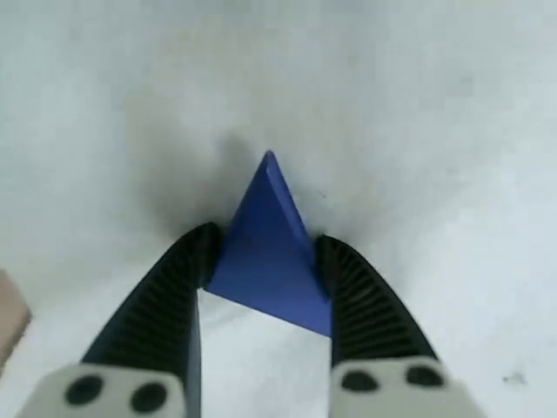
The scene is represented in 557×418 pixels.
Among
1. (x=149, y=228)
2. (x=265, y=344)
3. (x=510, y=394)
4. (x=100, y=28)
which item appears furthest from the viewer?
(x=510, y=394)

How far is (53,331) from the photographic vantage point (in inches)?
4.87

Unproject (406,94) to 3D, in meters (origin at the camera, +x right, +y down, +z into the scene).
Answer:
(0.035, -0.028, 0.104)

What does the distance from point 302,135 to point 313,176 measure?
0.51 inches

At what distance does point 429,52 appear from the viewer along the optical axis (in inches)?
3.91

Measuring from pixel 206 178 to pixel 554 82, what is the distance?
9.9 cm

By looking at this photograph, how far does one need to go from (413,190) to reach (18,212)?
0.110 metres

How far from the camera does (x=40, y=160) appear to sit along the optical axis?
9.7 cm

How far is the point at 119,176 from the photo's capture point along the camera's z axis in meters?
0.102

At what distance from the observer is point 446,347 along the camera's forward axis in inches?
6.22

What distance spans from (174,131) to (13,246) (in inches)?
2.19

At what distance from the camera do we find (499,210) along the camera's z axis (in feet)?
0.422

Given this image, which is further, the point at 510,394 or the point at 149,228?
the point at 510,394

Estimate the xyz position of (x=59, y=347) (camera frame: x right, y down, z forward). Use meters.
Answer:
(-0.068, 0.046, 0.127)

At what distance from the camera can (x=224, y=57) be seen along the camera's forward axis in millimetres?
92

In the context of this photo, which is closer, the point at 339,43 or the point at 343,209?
the point at 339,43

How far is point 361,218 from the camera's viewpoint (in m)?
0.121
